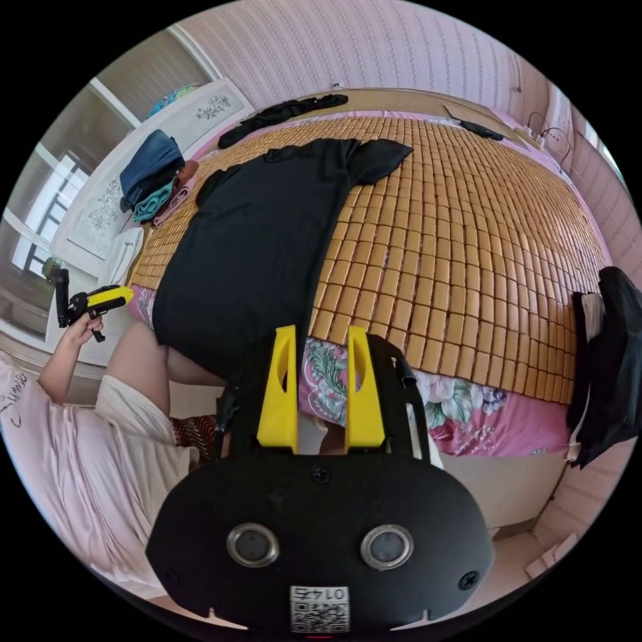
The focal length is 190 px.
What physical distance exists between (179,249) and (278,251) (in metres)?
0.294

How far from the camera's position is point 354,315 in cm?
23.5

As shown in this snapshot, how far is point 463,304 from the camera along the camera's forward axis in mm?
198

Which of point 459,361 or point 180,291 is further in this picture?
point 180,291

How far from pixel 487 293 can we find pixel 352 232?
0.216 m

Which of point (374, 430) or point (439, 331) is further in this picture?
point (439, 331)

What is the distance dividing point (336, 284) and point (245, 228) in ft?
0.775

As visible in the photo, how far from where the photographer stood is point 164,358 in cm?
42.5

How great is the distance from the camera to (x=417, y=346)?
20.6 centimetres

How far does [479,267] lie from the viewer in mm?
200

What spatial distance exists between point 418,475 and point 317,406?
0.690ft

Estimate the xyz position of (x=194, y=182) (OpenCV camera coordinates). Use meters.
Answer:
(-0.534, -0.627, 0.557)

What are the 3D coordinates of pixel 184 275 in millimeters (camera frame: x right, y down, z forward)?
(-292, -114, 343)

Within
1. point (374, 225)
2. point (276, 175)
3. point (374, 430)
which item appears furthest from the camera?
point (276, 175)

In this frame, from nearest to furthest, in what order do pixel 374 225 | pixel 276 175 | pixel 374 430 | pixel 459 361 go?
pixel 374 430
pixel 459 361
pixel 374 225
pixel 276 175

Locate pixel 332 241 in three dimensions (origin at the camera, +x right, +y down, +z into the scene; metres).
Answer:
(0.021, -0.133, 0.272)

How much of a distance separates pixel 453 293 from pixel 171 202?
37.10 inches

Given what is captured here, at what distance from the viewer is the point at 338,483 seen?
0.042m

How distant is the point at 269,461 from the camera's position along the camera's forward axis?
47mm

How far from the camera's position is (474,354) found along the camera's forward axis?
0.597ft

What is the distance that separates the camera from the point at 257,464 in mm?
46

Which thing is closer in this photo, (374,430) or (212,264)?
(374,430)

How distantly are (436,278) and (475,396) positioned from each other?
0.159 m
